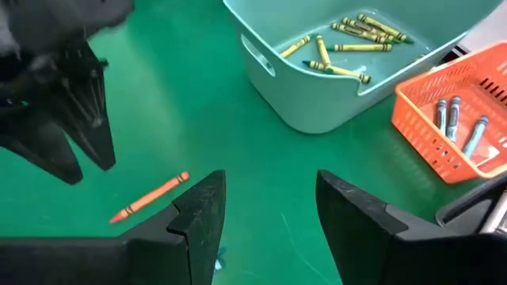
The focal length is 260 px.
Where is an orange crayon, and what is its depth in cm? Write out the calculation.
Pixel: (150, 196)
Opposite edges: (110, 222), (188, 173)
Size in pixels = √((188 − 110)² + (222 − 173)²) = 92 px
True size ≈ 9.5 cm
Depth = focal length × true size ÷ size in pixels = 260 × 9.5 ÷ 92 = 26.8 cm
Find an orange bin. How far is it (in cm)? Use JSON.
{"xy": [444, 119], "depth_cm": 29.1}
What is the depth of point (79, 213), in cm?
27.7
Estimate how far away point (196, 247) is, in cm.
6.5
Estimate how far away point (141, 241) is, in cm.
3.9
